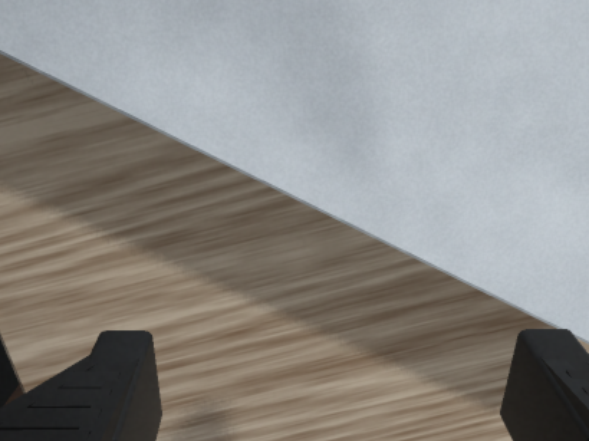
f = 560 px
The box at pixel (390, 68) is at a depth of 13 cm.
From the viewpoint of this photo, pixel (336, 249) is 19 cm away.
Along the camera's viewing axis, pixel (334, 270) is 19 cm out.
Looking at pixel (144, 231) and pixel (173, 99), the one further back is pixel (144, 231).
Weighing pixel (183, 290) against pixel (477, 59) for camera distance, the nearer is pixel (477, 59).
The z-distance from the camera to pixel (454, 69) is 13 cm.
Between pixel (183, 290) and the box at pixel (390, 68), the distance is 10 cm.
